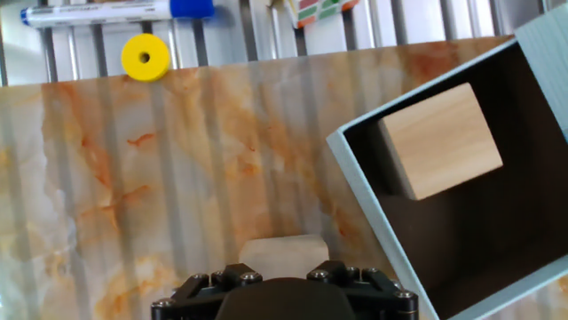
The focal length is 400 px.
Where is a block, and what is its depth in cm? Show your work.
Location: (437, 133)
Opposite edges: (394, 161), (486, 123)
Size in the image = sqrt((486 - 394)^2 + (161 - 123)^2) = 100 px
Real size: about 6.3 cm
Depth = focal length * real size / size in the image = 400 * 6.3 / 100 = 25.2 cm
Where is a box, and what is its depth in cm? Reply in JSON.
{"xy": [474, 240], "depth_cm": 30.8}
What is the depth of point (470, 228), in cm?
30.8
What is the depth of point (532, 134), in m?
0.266
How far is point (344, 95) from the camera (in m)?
0.318
